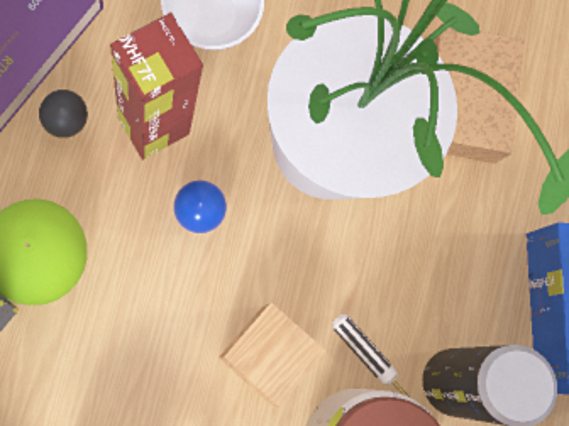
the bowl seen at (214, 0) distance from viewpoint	31.1 inches.
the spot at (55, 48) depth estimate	28.9 inches.
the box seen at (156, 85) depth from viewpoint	23.0 inches.
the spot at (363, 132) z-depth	26.2 inches.
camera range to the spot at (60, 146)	29.7 inches.
